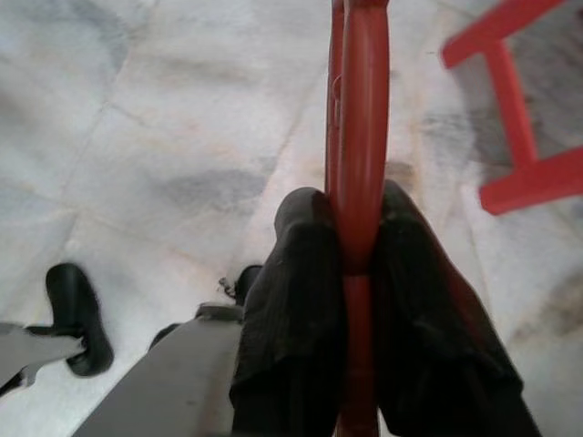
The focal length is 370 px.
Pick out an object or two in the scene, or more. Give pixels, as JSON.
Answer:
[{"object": "red hanger", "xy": [360, 137]}]

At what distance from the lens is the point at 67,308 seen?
0.57m

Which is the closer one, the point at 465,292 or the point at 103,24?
the point at 465,292

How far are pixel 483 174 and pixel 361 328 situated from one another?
68.4cm

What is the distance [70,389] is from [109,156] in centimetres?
39.8

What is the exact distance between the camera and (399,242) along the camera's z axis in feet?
0.22

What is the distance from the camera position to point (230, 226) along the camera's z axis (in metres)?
0.63

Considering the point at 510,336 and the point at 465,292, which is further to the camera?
the point at 510,336

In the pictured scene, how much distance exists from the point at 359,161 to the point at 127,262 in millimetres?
635

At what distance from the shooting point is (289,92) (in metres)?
0.65

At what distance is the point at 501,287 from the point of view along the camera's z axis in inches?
26.12

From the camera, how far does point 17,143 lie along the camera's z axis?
62.6cm

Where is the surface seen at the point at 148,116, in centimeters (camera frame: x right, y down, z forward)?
(-25.3, -17.3, 63.7)

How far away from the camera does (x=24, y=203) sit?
2.039 ft

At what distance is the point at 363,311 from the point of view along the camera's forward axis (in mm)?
69

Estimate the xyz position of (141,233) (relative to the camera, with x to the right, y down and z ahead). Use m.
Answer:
(-0.258, 0.030, 0.626)

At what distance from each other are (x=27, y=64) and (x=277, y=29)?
437 mm
